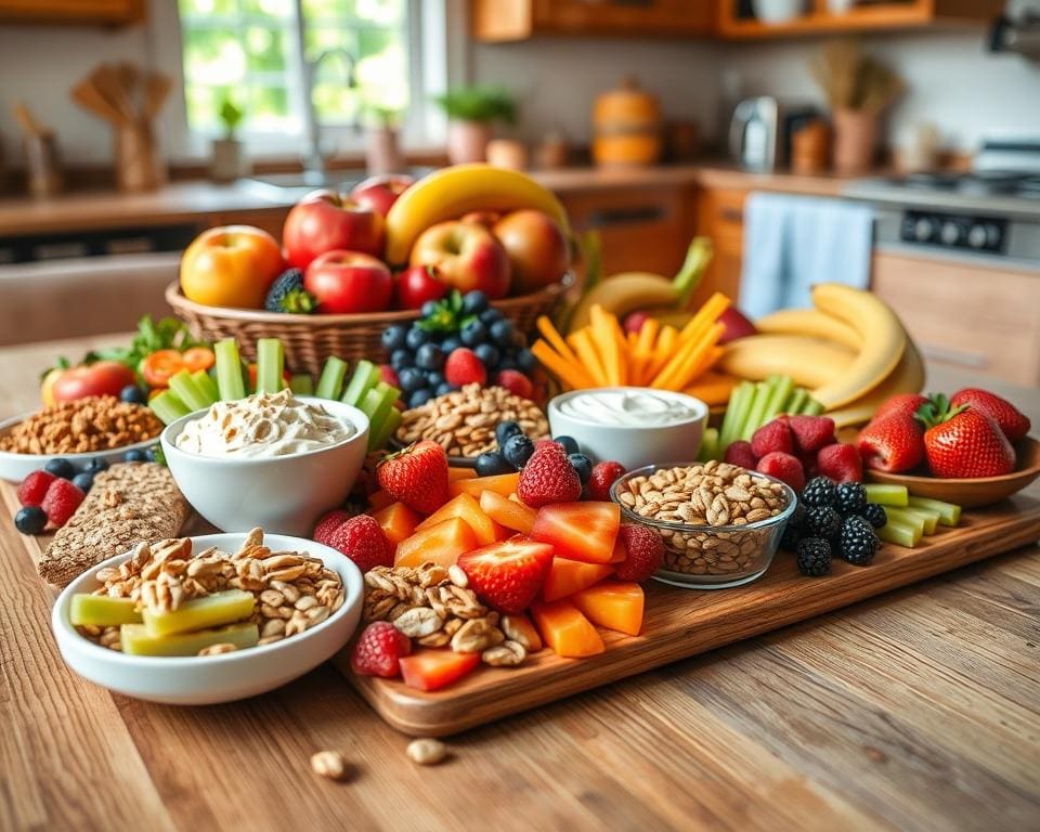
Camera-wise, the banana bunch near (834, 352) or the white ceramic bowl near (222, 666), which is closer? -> The white ceramic bowl
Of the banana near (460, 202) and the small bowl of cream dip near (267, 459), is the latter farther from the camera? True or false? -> False
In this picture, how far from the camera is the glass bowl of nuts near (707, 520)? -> 84.2 cm
